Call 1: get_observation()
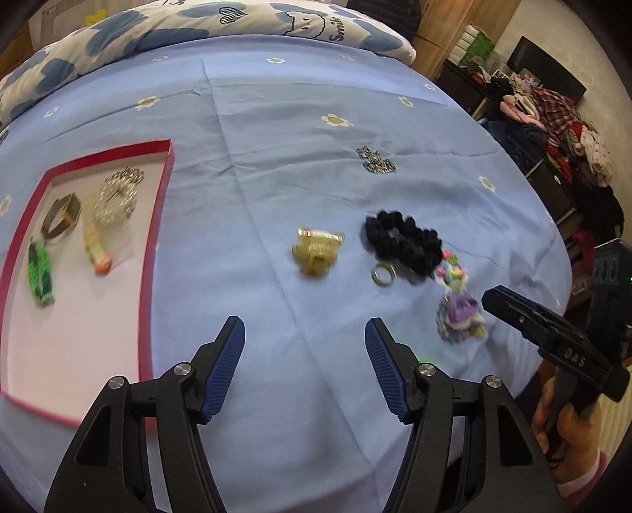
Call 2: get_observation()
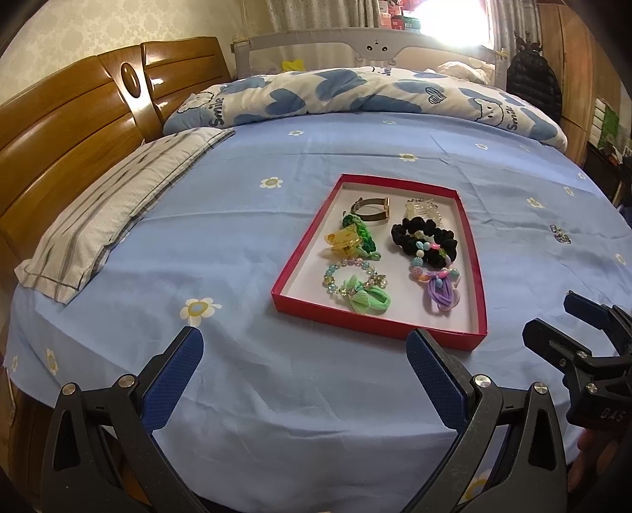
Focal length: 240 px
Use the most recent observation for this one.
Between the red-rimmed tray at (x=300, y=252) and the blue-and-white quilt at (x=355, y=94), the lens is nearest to the red-rimmed tray.
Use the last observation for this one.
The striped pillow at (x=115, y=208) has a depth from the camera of 39.8 cm.
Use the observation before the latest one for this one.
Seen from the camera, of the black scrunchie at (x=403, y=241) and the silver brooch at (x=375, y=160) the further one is the silver brooch.
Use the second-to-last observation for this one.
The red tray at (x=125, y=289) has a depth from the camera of 16.3 cm.
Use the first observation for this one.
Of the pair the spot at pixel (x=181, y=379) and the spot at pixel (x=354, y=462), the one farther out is the spot at pixel (x=354, y=462).
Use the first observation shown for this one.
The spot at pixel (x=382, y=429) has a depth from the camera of 14.5 cm.
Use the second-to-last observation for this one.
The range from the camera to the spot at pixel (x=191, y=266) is 18.8 cm.
